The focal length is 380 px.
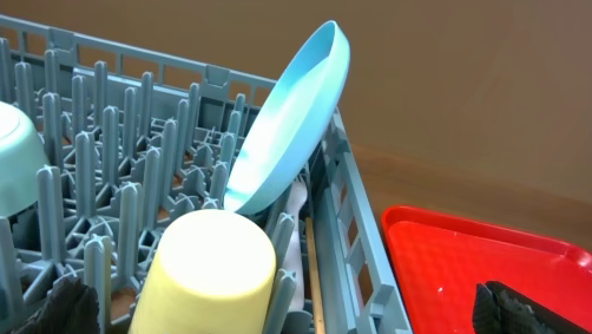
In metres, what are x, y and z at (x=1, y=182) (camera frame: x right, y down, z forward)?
(-0.192, 0.010, 0.243)

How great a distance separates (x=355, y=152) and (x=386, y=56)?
0.496 ft

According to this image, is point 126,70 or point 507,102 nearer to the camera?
point 126,70

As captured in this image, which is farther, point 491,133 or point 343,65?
point 491,133

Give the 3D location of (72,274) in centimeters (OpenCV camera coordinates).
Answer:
(-14.4, 6.9, 24.1)

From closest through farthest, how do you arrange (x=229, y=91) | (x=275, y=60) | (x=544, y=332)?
(x=544, y=332) → (x=229, y=91) → (x=275, y=60)

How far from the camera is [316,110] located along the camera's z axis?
0.824 ft

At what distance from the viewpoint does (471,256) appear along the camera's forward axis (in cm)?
43.6

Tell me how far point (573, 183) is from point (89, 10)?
2.710 feet

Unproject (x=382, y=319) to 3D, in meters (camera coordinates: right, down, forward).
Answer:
(0.050, 0.087, 0.220)

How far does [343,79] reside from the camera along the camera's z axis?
26.2cm

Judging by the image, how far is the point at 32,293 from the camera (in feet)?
0.795

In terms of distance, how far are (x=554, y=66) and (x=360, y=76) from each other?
11.10 inches

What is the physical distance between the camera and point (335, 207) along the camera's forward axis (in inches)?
13.19

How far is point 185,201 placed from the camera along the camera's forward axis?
340 mm

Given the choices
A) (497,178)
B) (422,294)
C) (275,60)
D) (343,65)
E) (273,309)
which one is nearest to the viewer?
(273,309)

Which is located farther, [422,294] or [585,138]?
[585,138]

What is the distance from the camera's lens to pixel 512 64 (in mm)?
566

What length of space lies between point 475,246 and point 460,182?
6.60 inches

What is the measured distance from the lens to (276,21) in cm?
55.5

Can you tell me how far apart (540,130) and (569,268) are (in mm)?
237

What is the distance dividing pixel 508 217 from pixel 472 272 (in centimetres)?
17.9

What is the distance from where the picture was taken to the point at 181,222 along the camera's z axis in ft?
0.626
